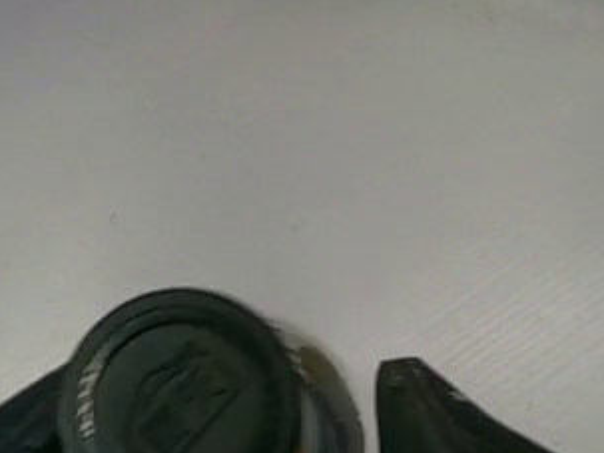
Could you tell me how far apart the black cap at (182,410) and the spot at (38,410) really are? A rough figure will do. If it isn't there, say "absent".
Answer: 1 inch.
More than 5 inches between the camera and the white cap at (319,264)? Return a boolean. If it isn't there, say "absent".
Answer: absent
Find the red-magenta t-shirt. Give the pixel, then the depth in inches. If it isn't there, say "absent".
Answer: absent
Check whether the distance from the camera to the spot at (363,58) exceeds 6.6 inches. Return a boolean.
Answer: True
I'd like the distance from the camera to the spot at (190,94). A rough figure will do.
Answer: 15 inches.
